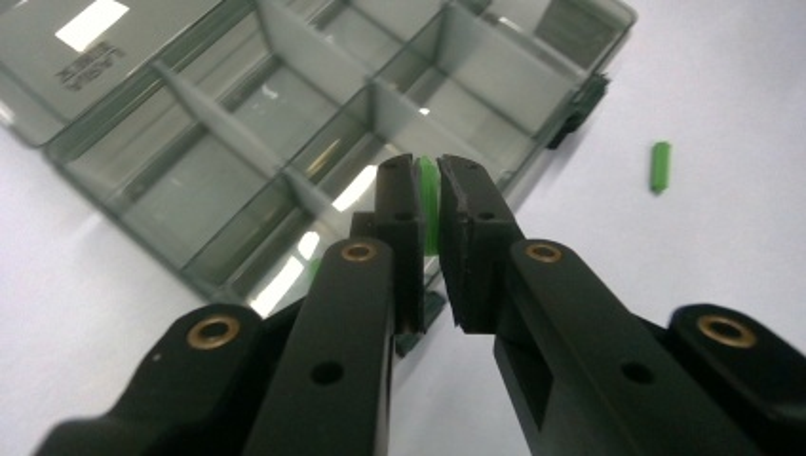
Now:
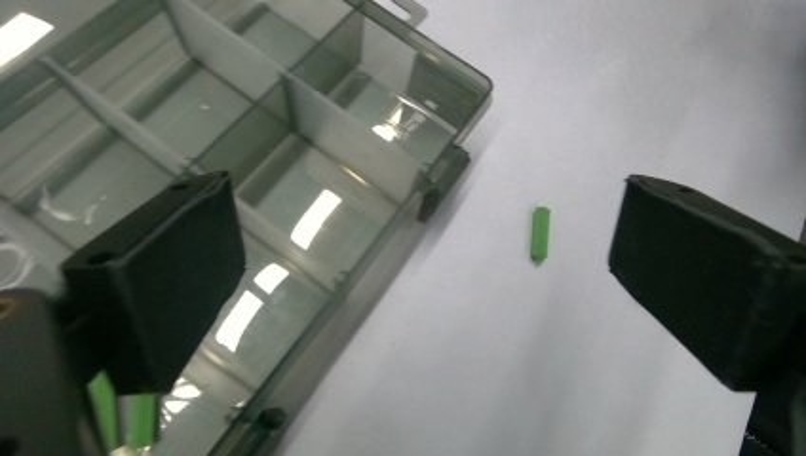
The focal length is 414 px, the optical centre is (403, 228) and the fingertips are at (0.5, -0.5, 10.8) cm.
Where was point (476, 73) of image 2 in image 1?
[617, 6]
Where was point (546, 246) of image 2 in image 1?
[666, 177]
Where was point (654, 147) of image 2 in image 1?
[775, 92]
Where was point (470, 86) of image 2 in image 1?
[609, 21]
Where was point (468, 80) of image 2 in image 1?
[608, 15]
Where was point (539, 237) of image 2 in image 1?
[659, 169]
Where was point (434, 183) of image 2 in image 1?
[579, 106]
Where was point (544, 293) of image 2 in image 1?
[663, 219]
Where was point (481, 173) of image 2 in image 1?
[603, 111]
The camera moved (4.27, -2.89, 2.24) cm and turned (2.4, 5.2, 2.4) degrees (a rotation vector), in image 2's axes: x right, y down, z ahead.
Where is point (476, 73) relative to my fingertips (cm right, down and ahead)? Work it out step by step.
In image 1: (617, 6)
Lens distortion: small
Without the rotation = (617, 6) rotated by (-2.4, -5.2, -2.4) degrees = (559, 29)
Parallax in x = 559 − 476 = 83 px
Pixels from centre = 559 − 403 = 156 px
Depth = (focal length × move right − pixels from centre × move ahead) ÷ parallax = (414 × 4.27 − 156 × 2.24) ÷ 83 = (1767.78 − 349.44) ÷ 83 = 1418.34 ÷ 83 = 17.1 cm
Right of the camera = (x − centre x) × depth ÷ focal length = (476 − 403) × 17.1 ÷ 414 = 3.0 cm
Down from the camera = (y − centre y) × depth ÷ focal length = (73 − 228) × 17.1 ÷ 414 = -6.4 cm
From the fingertips = (right, down, depth) − fingertips = (3.0, -6.4, 17.1) − (0.5, -0.5, 10.8) = (2.5, -5.9, 6.3) cm
Between the fingers? no
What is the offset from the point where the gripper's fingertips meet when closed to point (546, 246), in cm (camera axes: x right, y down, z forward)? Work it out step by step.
In image 1: (666, 177)
Lens distortion: small
Without the rotation = (666, 177) rotated by (-2.4, -5.2, -2.4) degrees = (613, 187)
Parallax in x = 613 − 546 = 67 px
Pixels from centre = 613 − 403 = 210 px
Depth = (focal length × move right − pixels from centre × move ahead) ÷ parallax = (414 × 4.27 − 210 × 2.24) ÷ 67 = (1767.78 − 470.4) ÷ 67 = 1297.38 ÷ 67 = 19.4 cm
Right of the camera = (x − centre x) × depth ÷ focal length = (546 − 403) × 19.4 ÷ 414 = 6.7 cm
Down from the camera = (y − centre y) × depth ÷ focal length = (246 − 228) × 19.4 ÷ 414 = 0.8 cm
From the fingertips = (right, down, depth) − fingertips = (6.7, 0.8, 19.4) − (0.5, -0.5, 10.8) = (6.2, 1.3, 8.6) cm
Between the fingers? no
